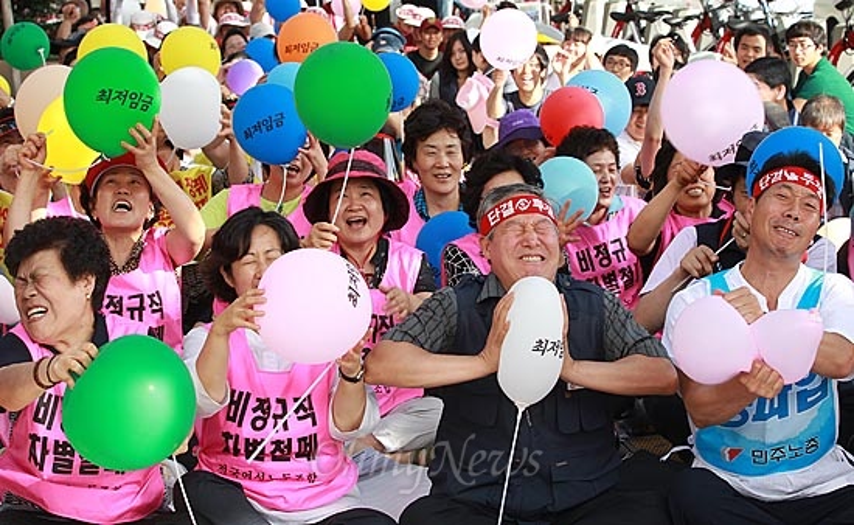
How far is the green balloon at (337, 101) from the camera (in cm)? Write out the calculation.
Endpoints: (342, 41), (342, 149)
True span ≈ 32.8 cm
Span in the image = 149 - 41 = 108 px
Focal length ≈ 1050 px
Depth = focal length * true span / span in the image = 1050 * 32.8 / 108 = 318.9 cm
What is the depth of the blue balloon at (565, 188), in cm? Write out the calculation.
Endpoints: (569, 156), (569, 217)
True span ≈ 20.3 cm
Span in the image = 217 - 156 = 61 px
Depth = focal length * true span / span in the image = 1050 * 20.3 / 61 = 349.4 cm
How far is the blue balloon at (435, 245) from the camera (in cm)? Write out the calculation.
Endpoints: (464, 212), (428, 261)
True span ≈ 22.0 cm
Span in the image = sqrt((464 - 428)^2 + (261 - 212)^2) = 61 px
Depth = focal length * true span / span in the image = 1050 * 22.0 / 61 = 378.7 cm
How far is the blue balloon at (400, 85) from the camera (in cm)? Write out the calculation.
Endpoints: (390, 52), (403, 110)
True span ≈ 28.6 cm
Span in the image = sqrt((403 - 390)^2 + (110 - 52)^2) = 59 px
Depth = focal length * true span / span in the image = 1050 * 28.6 / 59 = 509.0 cm
